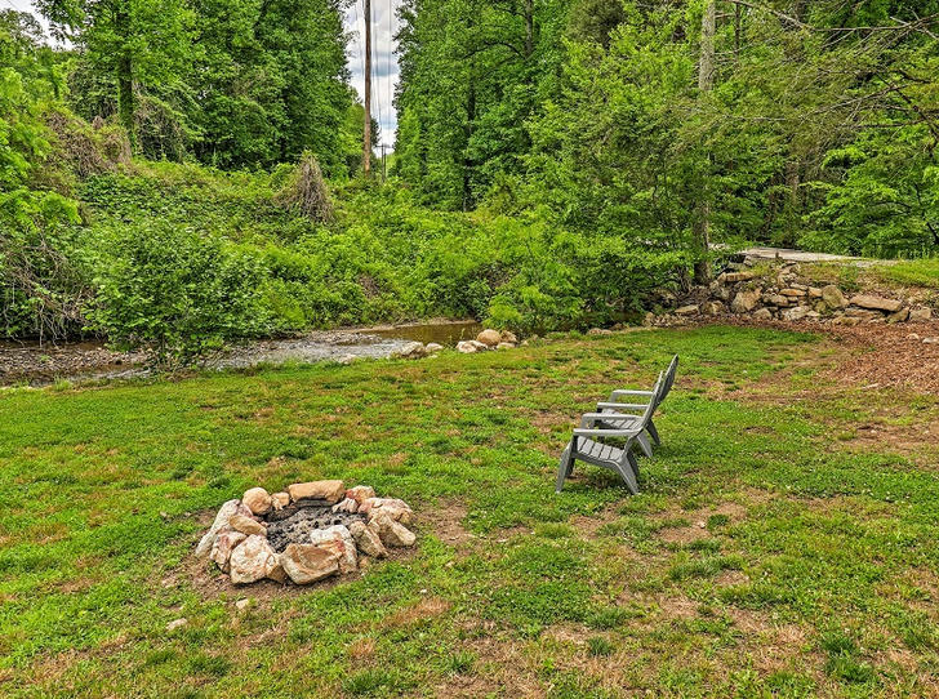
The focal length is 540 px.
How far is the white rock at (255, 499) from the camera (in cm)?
438.7
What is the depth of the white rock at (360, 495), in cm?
459.0
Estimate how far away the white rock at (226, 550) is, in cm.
385.4
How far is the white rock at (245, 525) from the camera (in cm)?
401.6
